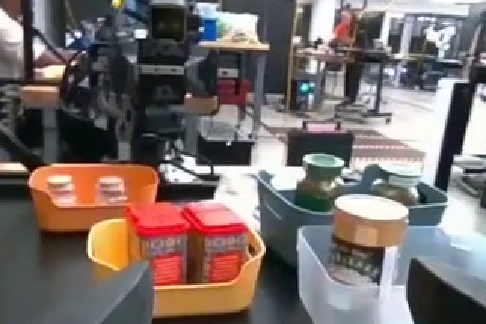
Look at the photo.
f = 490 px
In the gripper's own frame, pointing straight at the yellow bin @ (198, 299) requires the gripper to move down.
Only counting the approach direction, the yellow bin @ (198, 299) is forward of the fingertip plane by 27 centimetres.
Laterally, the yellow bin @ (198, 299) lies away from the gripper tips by 4 centimetres left.
